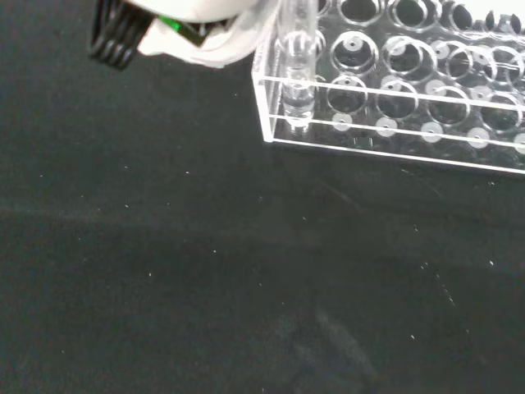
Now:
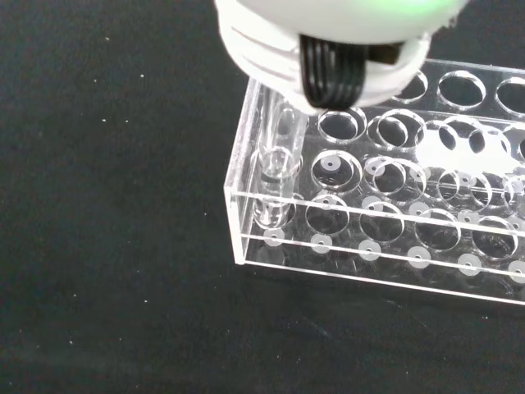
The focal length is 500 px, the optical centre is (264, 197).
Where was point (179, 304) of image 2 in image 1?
[217, 174]
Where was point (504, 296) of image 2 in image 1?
[509, 166]
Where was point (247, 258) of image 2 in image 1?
[275, 137]
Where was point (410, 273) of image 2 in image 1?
[423, 147]
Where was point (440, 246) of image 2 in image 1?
[451, 121]
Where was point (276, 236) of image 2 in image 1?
[301, 116]
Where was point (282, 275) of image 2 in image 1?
[307, 151]
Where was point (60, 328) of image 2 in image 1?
[116, 194]
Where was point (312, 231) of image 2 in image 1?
[333, 110]
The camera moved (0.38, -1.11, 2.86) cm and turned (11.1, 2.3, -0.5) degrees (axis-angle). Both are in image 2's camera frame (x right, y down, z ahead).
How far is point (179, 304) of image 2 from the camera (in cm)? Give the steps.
Same point in image 1: (217, 174)
Lens distortion: small
Without the rotation = (217, 174) rotated by (-11.1, -2.3, 0.5) degrees = (196, 271)
Parallax in y = 271 - 304 = -33 px
Pixels from centre = 271 - 197 = 74 px
Depth = (focal length * move down - pixels from centre * move ahead) / parallax = (500 * (-1.11) - 74 * 2.86) / (-33) = (-555 - 211.64) / (-33) = -766.64 / (-33) = 23.2 cm
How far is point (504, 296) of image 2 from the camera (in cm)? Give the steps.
Same point in image 1: (509, 166)
Lens distortion: small
Without the rotation = (509, 166) rotated by (-11.1, -2.3, 0.5) degrees = (486, 265)
Parallax in y = 265 - 296 = -31 px
Pixels from centre = 265 - 197 = 68 px
Depth = (focal length * move down - pixels from centre * move ahead) / parallax = (500 * (-1.11) - 68 * 2.86) / (-31) = (-555 - 194.48) / (-31) = -749.48 / (-31) = 24.2 cm
